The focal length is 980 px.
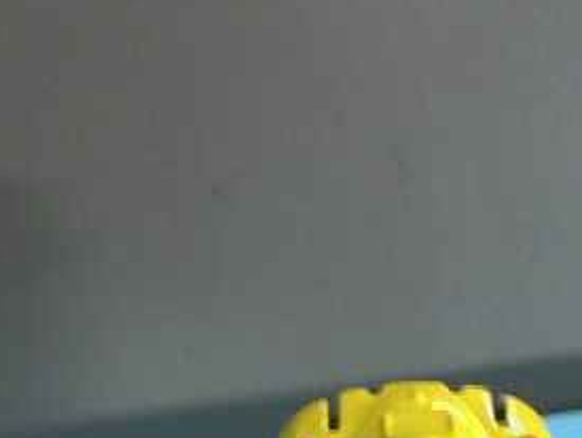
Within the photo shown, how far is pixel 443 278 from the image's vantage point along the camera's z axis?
304 millimetres

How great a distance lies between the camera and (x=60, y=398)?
300mm

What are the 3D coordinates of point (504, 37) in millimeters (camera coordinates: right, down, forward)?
(65, -55, 292)

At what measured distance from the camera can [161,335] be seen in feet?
0.983

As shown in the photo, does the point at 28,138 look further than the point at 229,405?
No

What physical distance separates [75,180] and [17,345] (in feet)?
0.173

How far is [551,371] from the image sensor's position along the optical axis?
31.3cm

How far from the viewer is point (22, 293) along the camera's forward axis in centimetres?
29.3

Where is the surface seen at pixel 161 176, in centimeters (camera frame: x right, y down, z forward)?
(-3.8, -1.3, 29.1)

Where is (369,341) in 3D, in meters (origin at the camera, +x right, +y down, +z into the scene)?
(0.025, 0.038, 0.306)

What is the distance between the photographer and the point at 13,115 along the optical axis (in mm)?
284

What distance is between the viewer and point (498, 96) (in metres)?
0.295

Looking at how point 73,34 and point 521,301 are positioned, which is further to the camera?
point 521,301

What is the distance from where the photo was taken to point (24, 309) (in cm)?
29.4

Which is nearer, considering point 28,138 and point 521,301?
point 28,138

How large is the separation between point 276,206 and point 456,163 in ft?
0.186

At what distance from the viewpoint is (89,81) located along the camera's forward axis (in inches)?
11.18

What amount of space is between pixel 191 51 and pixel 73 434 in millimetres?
121

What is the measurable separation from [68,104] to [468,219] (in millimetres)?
125

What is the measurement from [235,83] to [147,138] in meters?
0.031

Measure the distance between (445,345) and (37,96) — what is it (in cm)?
14.5
